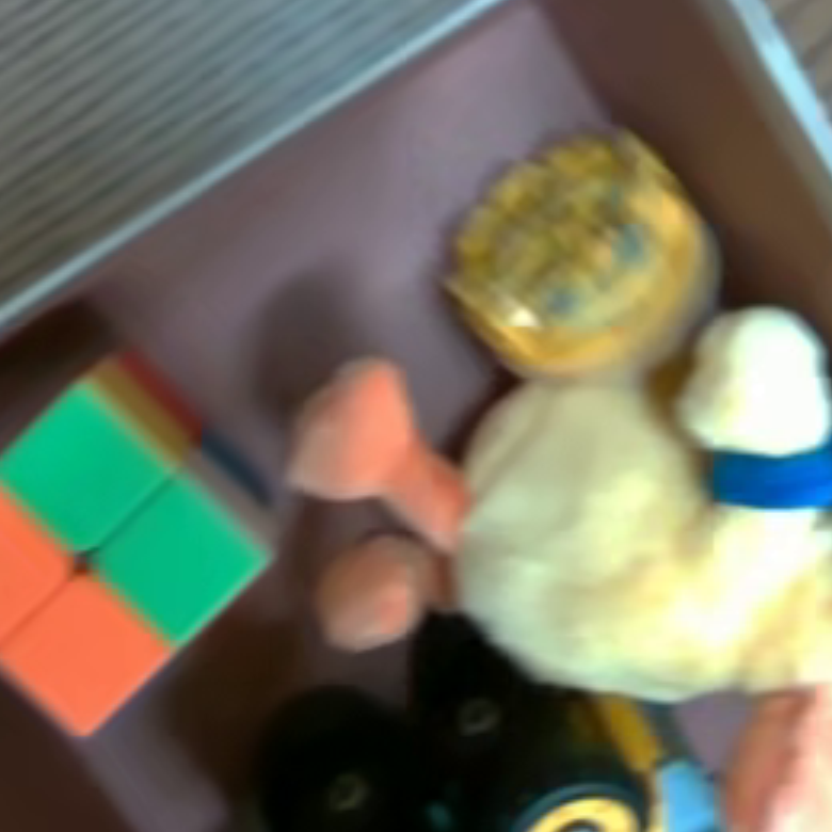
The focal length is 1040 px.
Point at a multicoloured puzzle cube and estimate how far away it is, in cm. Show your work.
Pixel: (91, 555)
Edges: (5, 455), (186, 641)
Span in the image = √((186 - 5)² + (641 - 455)²) = 260 px
Physical span ≈ 4.8 cm
Distance from the camera = focal length × physical span / span in the image = 1040 × 4.8 / 260 = 19.2 cm
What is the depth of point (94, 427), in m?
0.188
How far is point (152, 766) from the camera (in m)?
0.251
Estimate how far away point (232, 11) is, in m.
0.238
